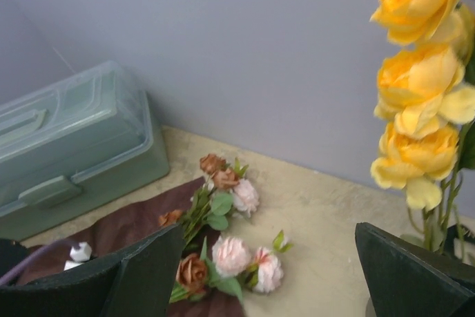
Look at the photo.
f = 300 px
fingertips to the pink bloom at (230, 251) under 0.79 metres? Answer yes or no. -> yes
In a straight line, how far is the brown rose at (192, 271) from the fingertips? -> 0.358 metres
